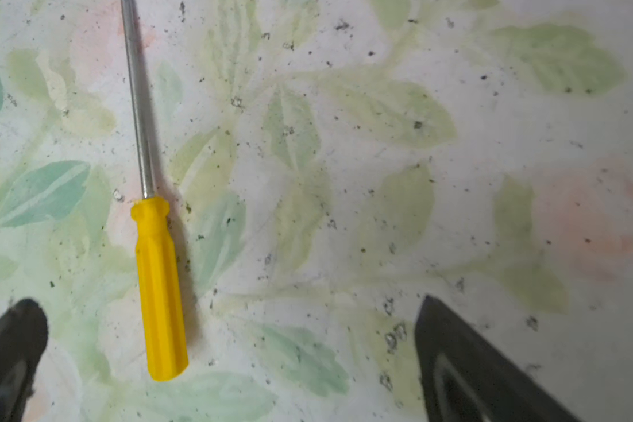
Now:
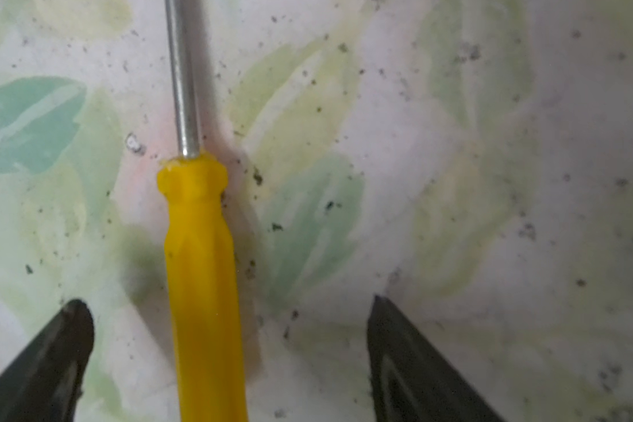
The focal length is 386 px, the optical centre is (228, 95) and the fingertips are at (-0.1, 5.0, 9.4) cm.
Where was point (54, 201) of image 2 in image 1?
[69, 236]
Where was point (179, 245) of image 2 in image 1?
[142, 248]
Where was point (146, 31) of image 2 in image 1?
[123, 131]
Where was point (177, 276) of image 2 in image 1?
[142, 269]
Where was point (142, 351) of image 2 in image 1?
[124, 331]
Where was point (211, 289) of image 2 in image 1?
[161, 271]
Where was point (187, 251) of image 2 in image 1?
[147, 252]
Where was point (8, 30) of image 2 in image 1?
[45, 136]
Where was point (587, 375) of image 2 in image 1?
[377, 307]
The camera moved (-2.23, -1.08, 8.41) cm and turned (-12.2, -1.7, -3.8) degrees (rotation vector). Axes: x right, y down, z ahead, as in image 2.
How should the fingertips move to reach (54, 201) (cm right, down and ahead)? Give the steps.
Match in image 1: (69, 236)
Lens distortion: small, but non-square pixels can throw off triangulation
Depth ≈ 11.2 cm
Right of the camera ≈ -5.0 cm
Down from the camera ≈ 2.9 cm
From the fingertips = (right, down, depth) − fingertips = (-5.0, 2.9, 11.2) − (-0.1, 5.0, 9.4) = (-4.9, -2.1, 1.8) cm
Is that point where the fingertips would close? no
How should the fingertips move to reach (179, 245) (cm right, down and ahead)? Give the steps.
Match in image 1: (142, 248)
Lens distortion: small
Corrected for the turn = (142, 248) rotated by (12.2, 1.7, 3.8) degrees = (152, 153)
Disparity in y = 153 − 245 = -92 px
Pixels from centre = 153 − 95 = 58 px
Depth = (focal length × move down − pixels from centre × move ahead) / disparity = (386 × (-1.08) − 58 × 8.41) / (-92) = (-416.88 − 487.78) / (-92) = -904.66 / (-92) = 9.8 cm
Right of the camera ≈ -1.2 cm
Down from the camera ≈ 3.6 cm
From the fingertips = (right, down, depth) − fingertips = (-1.2, 3.6, 9.8) − (-0.1, 5.0, 9.4) = (-1.1, -1.4, 0.4) cm
Is that point where the fingertips would close? maybe
